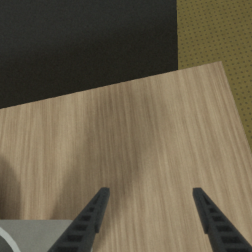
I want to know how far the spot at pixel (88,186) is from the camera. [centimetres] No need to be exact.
Depth: 23 centimetres.
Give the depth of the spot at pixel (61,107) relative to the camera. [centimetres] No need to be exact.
Close to 27 centimetres.
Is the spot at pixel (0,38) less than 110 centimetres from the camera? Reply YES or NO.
YES
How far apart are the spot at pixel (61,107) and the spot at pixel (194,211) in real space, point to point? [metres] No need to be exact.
About 0.19 metres.
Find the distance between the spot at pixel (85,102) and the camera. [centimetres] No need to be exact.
That's 26 centimetres.
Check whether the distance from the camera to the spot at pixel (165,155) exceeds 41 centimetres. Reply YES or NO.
NO
